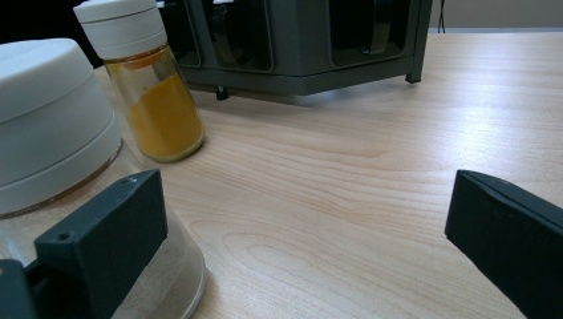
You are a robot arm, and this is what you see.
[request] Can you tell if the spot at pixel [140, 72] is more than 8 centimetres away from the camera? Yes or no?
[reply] yes
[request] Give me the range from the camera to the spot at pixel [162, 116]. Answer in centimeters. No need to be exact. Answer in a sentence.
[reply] The z-distance from the camera to the spot at pixel [162, 116] is 21 centimetres.
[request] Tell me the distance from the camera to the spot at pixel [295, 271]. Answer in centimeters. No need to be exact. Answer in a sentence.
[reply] The camera is separated from the spot at pixel [295, 271] by 14 centimetres.
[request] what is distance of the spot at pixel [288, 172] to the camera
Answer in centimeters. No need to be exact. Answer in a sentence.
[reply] The depth of the spot at pixel [288, 172] is 20 centimetres.
